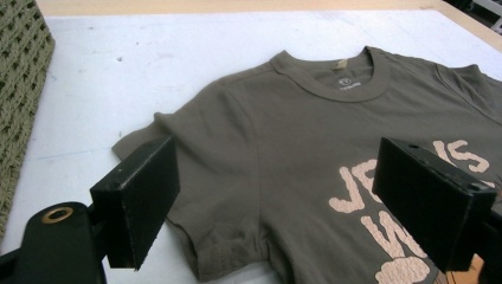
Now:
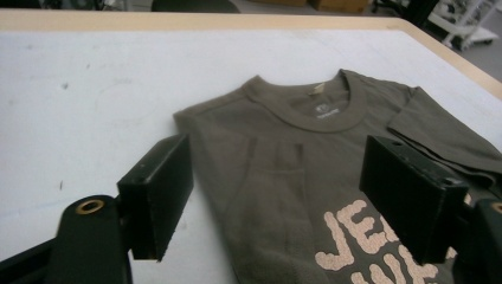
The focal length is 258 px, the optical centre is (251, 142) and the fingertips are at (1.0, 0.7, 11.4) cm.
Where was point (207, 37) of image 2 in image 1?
[239, 18]
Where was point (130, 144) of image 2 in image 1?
[173, 105]
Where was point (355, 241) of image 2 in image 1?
[367, 192]
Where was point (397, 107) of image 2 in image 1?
[421, 81]
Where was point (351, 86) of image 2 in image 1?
[374, 62]
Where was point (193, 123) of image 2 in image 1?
[225, 90]
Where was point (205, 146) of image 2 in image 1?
[235, 109]
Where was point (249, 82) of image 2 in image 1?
[276, 56]
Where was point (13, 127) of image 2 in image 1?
[83, 90]
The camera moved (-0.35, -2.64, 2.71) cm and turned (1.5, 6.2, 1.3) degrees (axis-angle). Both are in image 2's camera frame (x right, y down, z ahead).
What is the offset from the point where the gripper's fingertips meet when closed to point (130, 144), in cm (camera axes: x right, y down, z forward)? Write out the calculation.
In image 1: (173, 105)
Lens distortion: small
Without the rotation = (173, 105) rotated by (-1.5, -6.2, -1.3) degrees = (141, 113)
Disparity in y = 113 - 144 = -31 px
Pixels from centre = 113 - 142 = -29 px
Depth = (focal length × move down - pixels from centre × move ahead) / disparity = (258 × (-2.64) - (-29) × 2.71) / (-31) = (-681.12 - (-78.59)) / (-31) = -602.53 / (-31) = 19.4 cm
Right of the camera = (x - centre x) × depth / focal length = (130 - 251) × 19.4 / 258 = -9.1 cm
Down from the camera = (y - centre y) × depth / focal length = (144 - 142) × 19.4 / 258 = 0.2 cm
From the fingertips = (right, down, depth) - fingertips = (-9.1, 0.2, 19.4) - (1.0, 0.7, 11.4) = (-10.1, -0.5, 8.0) cm
Is that point where the fingertips would close? no
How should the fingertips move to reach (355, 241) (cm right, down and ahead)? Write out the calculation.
In image 1: (367, 192)
Lens distortion: small
Without the rotation = (367, 192) rotated by (-1.5, -6.2, -1.3) degrees = (336, 195)
Disparity in y = 195 - 241 = -46 px
Pixels from centre = 195 - 142 = 53 px
Depth = (focal length × move down - pixels from centre × move ahead) / disparity = (258 × (-2.64) - 53 × 2.71) / (-46) = (-681.12 - 143.63) / (-46) = -824.75 / (-46) = 17.9 cm
Right of the camera = (x - centre x) × depth / focal length = (355 - 251) × 17.9 / 258 = 7.2 cm
Down from the camera = (y - centre y) × depth / focal length = (241 - 142) × 17.9 / 258 = 6.9 cm
From the fingertips = (right, down, depth) - fingertips = (7.2, 6.9, 17.9) - (1.0, 0.7, 11.4) = (6.2, 6.2, 6.5) cm
Is that point where the fingertips would close? no
